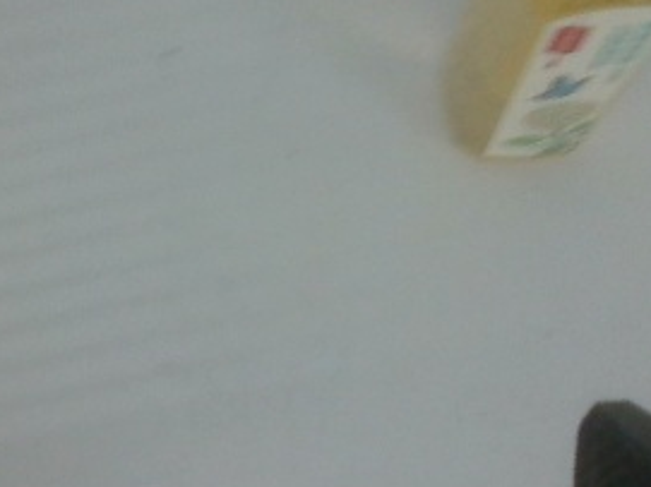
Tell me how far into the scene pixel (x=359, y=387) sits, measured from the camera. 17.3 inches
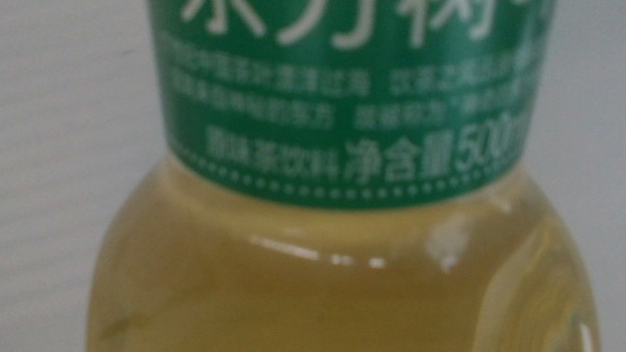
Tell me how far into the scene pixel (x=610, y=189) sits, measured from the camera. 15.2 inches
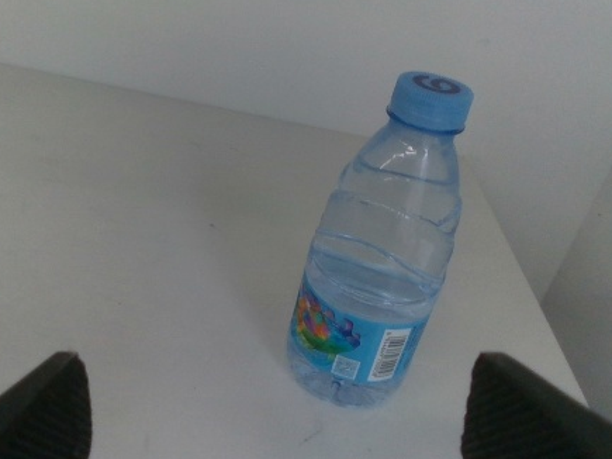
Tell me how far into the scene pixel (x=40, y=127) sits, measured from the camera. 19.5 inches
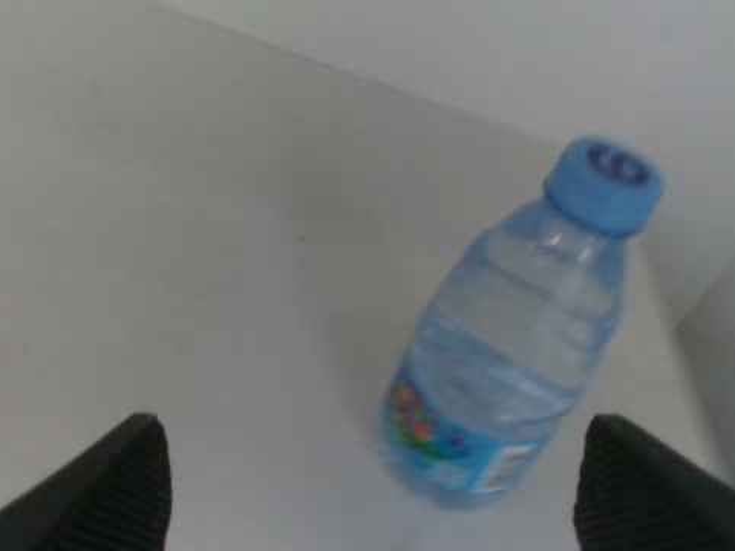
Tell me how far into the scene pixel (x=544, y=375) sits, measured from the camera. 8.9 inches
